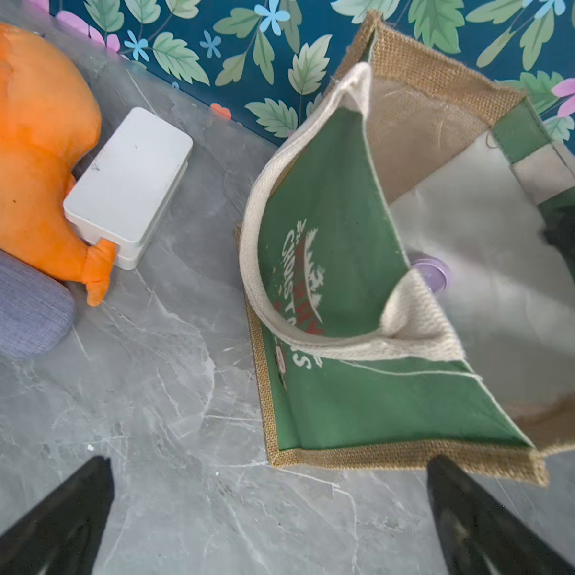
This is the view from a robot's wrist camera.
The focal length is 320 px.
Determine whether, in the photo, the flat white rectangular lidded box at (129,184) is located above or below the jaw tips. Above.
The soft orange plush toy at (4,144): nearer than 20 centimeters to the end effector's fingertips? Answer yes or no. No.
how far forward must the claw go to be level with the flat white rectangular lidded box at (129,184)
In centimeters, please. Approx. 24.2 centimeters.
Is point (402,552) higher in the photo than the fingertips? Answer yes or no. No.
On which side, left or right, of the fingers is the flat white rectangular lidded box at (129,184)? Left.
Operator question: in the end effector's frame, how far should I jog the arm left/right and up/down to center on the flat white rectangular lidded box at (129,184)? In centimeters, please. 13.4 centimeters left, then 3.5 centimeters up.
